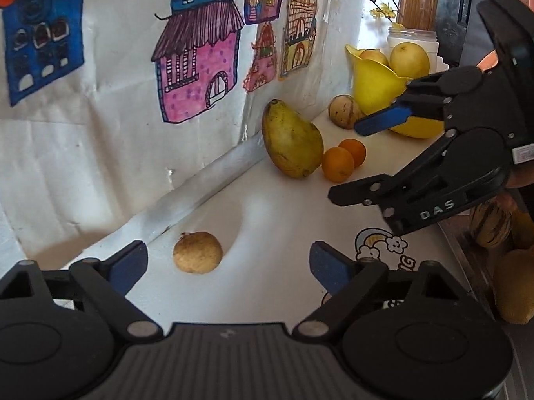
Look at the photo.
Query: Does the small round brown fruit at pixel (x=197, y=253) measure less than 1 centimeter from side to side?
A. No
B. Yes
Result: A
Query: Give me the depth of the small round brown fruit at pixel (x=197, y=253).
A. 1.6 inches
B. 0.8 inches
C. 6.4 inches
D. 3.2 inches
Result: C
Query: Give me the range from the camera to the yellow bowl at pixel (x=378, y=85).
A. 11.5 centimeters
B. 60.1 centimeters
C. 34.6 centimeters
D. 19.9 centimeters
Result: C
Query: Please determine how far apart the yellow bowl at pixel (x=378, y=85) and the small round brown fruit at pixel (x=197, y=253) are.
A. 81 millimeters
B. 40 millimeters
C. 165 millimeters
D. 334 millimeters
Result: D
